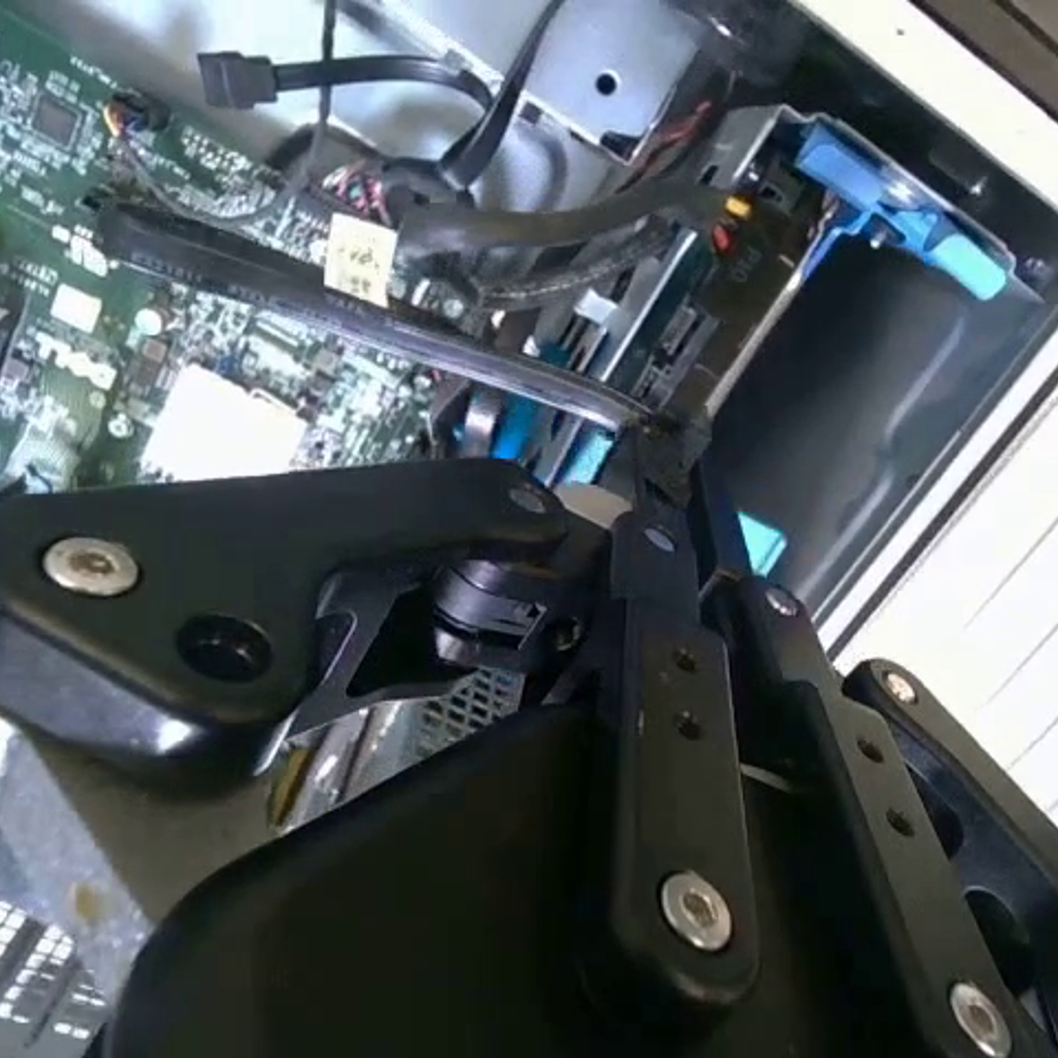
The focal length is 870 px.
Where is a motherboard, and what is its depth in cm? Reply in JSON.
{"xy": [91, 373], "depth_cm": 29.9}
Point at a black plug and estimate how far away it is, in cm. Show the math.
Location: (241, 82)
Opposite edges: (203, 81), (276, 81)
Span in the image = 276 - 203 = 73 px
Real span ≈ 1.9 cm
Depth = focal length * real span / span in the image = 870 * 1.9 / 73 = 22.6 cm
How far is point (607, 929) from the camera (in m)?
0.060
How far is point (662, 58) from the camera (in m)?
0.203
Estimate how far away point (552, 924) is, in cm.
6.6
